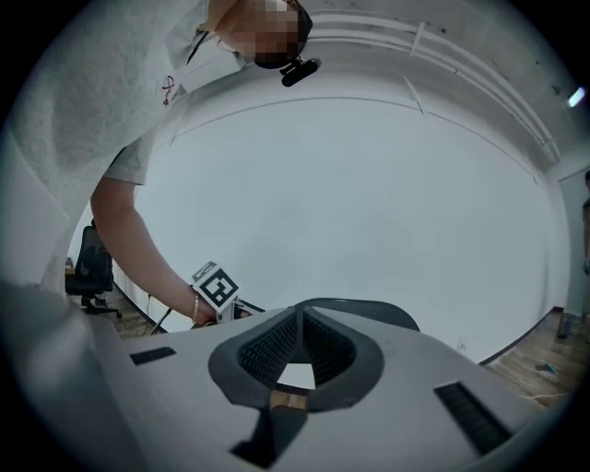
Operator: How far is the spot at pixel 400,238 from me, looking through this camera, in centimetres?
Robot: The camera sees the spot at pixel 400,238 at a depth of 58.5 centimetres.
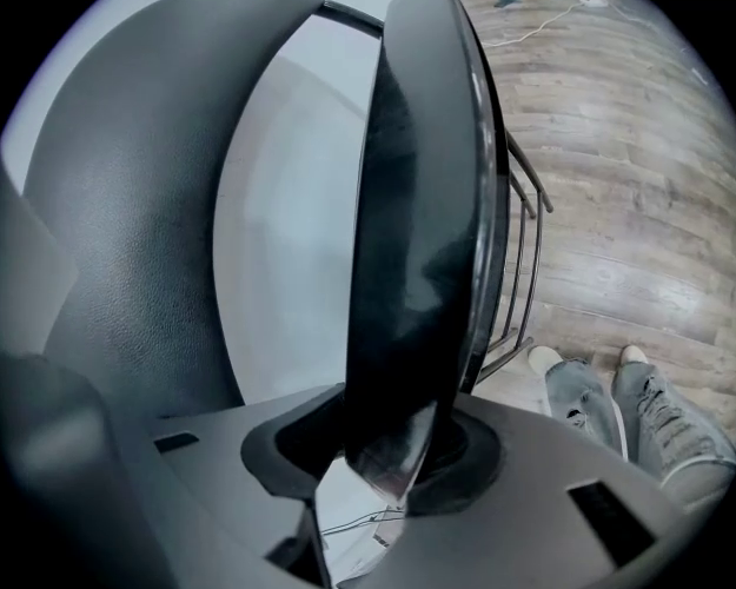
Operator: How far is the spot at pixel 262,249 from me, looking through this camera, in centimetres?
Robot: The camera sees the spot at pixel 262,249 at a depth of 19.0 centimetres.
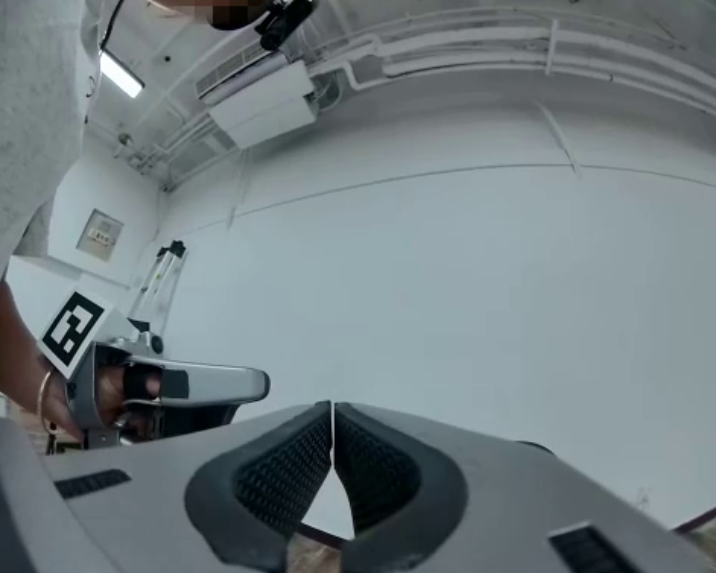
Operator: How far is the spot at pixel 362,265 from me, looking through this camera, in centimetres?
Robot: The camera sees the spot at pixel 362,265 at a depth of 116.3 centimetres.
